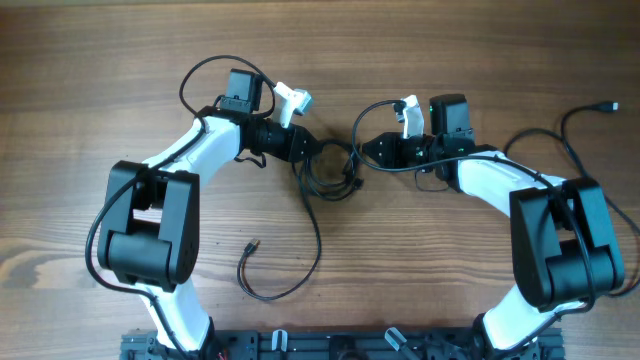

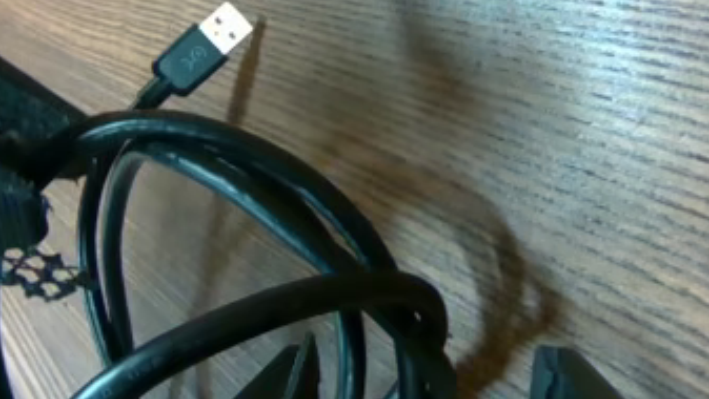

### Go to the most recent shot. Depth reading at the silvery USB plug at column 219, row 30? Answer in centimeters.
21.9cm

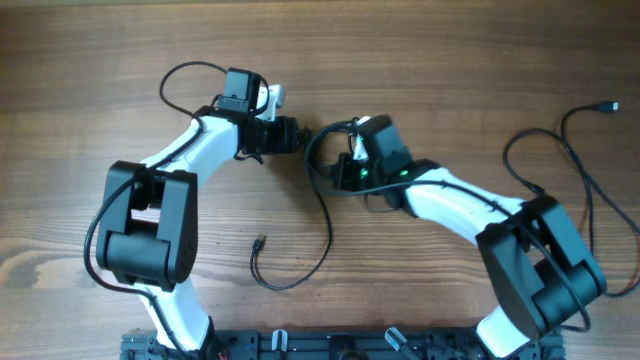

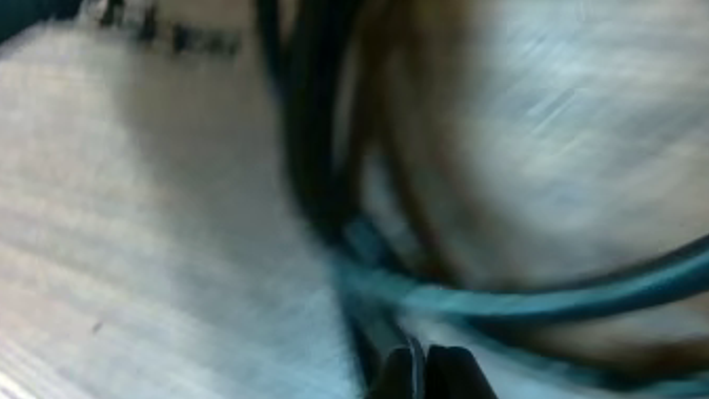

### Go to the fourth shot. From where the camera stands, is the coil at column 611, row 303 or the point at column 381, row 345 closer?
the coil at column 611, row 303

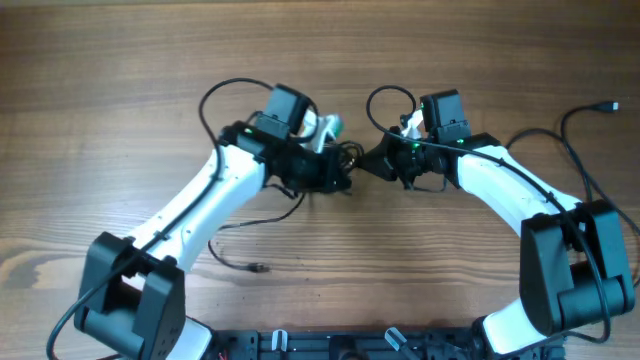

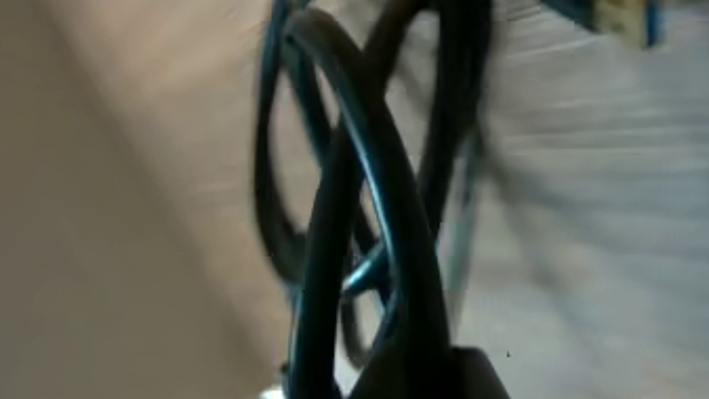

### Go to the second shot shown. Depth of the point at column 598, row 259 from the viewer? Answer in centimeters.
12.6cm

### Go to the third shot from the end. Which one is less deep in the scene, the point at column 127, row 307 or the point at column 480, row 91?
the point at column 480, row 91

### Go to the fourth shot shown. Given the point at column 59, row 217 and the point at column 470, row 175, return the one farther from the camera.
the point at column 59, row 217

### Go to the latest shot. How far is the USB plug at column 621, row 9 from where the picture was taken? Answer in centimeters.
12.3cm

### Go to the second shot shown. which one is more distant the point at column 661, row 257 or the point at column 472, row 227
the point at column 472, row 227

